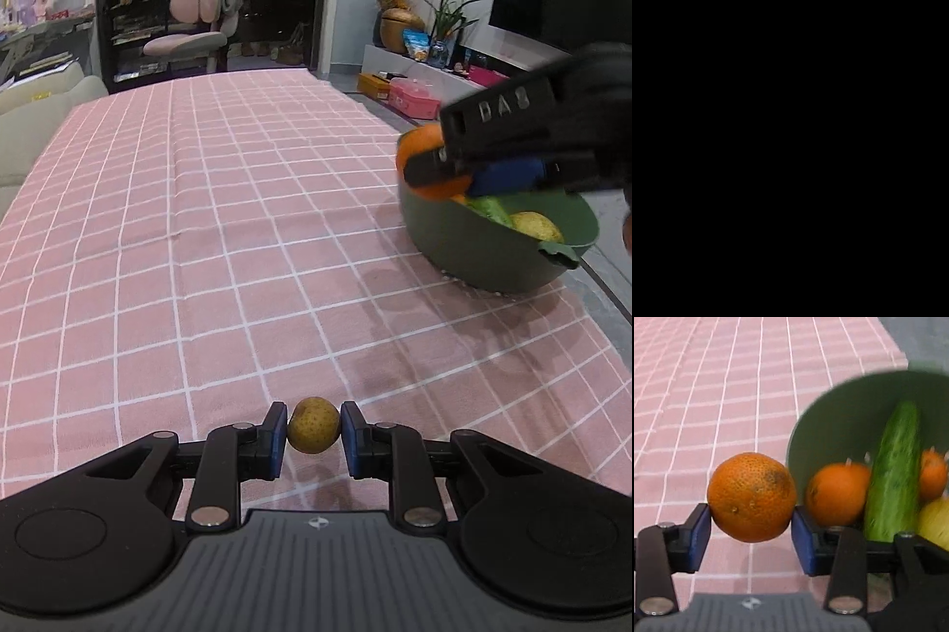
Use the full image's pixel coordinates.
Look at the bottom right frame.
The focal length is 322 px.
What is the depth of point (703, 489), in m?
0.310
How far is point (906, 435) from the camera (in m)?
0.216
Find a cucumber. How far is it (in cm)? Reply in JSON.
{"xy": [894, 469], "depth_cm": 19.6}
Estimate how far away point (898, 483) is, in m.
0.187
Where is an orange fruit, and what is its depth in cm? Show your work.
Position in the image: (836, 493)
Endpoints: (807, 485), (866, 499)
Apparent size = √((866 − 807)² + (499 − 485)²) = 61 px
Physical size ≈ 4.1 cm
Distance = focal length × physical size ÷ apparent size = 322 × 4.1 ÷ 61 = 21.6 cm
